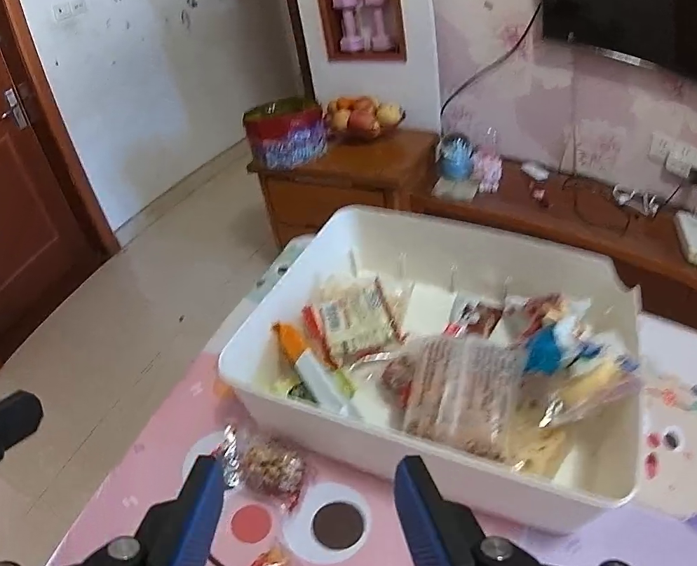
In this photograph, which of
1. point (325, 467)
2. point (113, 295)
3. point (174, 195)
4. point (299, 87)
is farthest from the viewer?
point (299, 87)

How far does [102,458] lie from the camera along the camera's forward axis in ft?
3.500

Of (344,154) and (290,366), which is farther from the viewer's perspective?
(344,154)

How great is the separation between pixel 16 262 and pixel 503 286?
6.981 ft

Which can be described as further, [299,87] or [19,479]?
[299,87]

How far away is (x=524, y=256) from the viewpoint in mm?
402

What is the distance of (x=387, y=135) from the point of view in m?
1.371

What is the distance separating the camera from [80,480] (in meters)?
1.012

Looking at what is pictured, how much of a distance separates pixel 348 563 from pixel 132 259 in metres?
1.980

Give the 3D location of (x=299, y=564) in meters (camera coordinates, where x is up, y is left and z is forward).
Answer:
(-0.203, 0.032, 0.262)

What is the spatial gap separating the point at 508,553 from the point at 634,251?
1214 mm

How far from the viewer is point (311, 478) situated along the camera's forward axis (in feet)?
1.045

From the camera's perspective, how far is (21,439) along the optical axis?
116mm

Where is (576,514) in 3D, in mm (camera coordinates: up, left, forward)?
(-141, -153, 220)

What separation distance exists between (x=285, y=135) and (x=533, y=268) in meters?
0.930

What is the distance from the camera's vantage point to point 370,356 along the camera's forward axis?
0.380 meters

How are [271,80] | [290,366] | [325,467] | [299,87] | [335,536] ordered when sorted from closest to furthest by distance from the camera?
[335,536] → [325,467] → [290,366] → [271,80] → [299,87]

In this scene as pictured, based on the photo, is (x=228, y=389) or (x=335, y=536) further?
(x=228, y=389)

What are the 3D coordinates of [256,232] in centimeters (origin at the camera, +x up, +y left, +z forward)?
(23.7, 41.3, 191.3)

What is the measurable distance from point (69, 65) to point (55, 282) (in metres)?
1.112

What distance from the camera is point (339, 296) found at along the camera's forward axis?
431 mm

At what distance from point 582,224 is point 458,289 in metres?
0.866

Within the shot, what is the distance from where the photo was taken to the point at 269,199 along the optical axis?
1358 mm
